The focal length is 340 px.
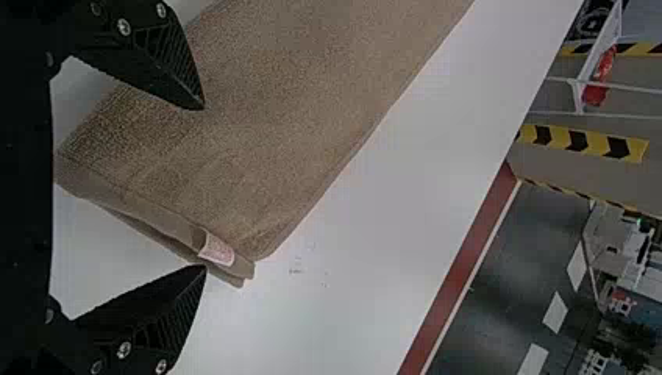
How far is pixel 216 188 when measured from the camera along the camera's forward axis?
0.233m

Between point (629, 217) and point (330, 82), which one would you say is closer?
point (330, 82)

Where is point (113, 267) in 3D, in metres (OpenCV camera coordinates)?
(-0.145, 0.053, 0.219)

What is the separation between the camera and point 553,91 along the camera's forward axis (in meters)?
2.156

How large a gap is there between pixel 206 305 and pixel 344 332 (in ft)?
0.654

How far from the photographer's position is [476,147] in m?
0.509

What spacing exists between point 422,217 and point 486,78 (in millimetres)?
213

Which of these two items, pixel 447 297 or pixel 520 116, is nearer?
pixel 520 116

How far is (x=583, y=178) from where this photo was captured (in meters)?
2.336

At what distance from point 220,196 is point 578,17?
9.785 ft

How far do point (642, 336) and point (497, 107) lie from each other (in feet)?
40.994

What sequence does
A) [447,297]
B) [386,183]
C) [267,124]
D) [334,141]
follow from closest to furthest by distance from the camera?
[267,124], [334,141], [386,183], [447,297]

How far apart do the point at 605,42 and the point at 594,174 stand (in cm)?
82.2

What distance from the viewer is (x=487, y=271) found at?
3.115m

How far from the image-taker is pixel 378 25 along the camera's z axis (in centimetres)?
29.7

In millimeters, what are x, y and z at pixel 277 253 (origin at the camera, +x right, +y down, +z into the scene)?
(-54, 62, 309)

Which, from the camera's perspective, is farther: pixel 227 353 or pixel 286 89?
pixel 227 353

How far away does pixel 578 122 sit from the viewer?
2.020 meters

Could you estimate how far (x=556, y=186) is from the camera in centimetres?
263.9

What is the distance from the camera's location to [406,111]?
37.4cm

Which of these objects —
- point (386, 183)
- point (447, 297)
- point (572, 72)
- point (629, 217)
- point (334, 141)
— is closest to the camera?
point (334, 141)

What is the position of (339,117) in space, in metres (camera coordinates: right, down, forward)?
(0.003, -0.059, 0.292)

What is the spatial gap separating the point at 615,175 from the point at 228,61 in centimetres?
260.8
